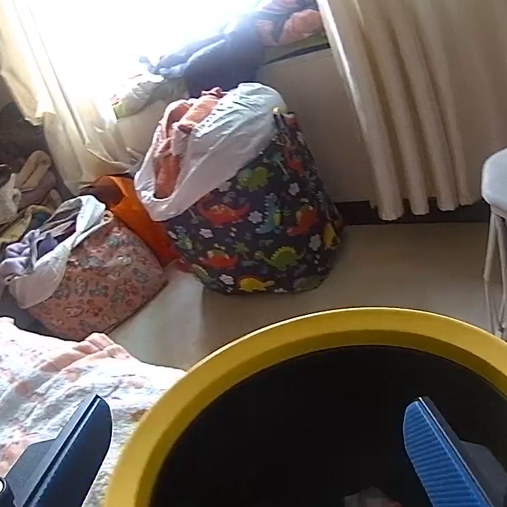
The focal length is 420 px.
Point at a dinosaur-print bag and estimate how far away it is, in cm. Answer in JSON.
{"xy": [267, 232], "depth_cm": 115.5}
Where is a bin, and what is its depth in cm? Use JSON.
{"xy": [282, 423], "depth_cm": 31.7}
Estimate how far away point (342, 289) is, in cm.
122.4
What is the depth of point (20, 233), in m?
1.612
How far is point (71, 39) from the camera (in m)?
1.385
